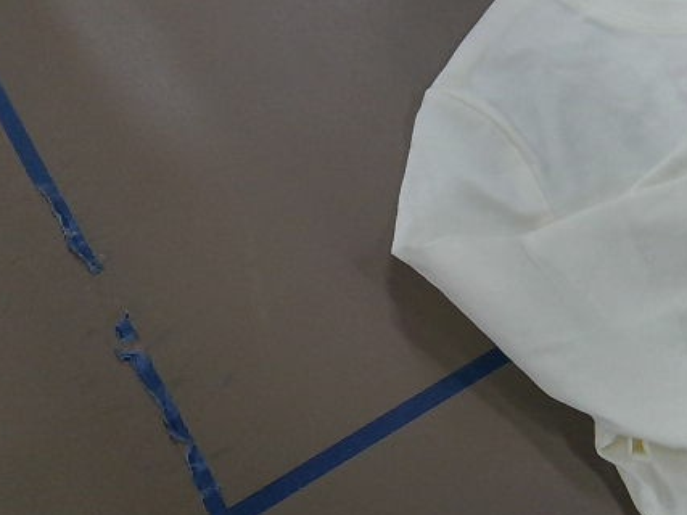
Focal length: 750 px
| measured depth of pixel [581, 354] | 36.5cm |
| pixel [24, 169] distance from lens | 41.1cm |
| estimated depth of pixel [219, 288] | 39.0cm |
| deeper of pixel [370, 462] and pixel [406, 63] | Pixel [406, 63] |
